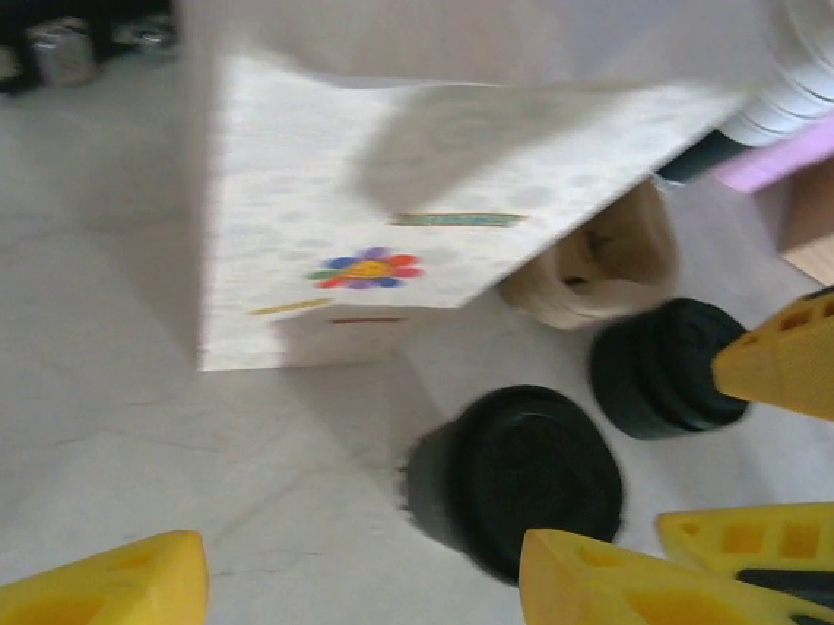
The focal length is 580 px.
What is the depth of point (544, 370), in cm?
40.0
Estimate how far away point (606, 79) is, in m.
0.113
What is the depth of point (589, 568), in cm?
7.5
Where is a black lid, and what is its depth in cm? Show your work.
Pixel: (533, 466)
Edges: (451, 510), (604, 443)
Size in the image = √((604 - 451)² + (510 - 443)²) = 167 px
Physical size ≈ 7.7 cm
Depth = focal length · physical size / size in the image = 580 · 7.7 / 167 = 26.7 cm
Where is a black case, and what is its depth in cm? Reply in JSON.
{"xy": [8, 43], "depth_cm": 29.1}
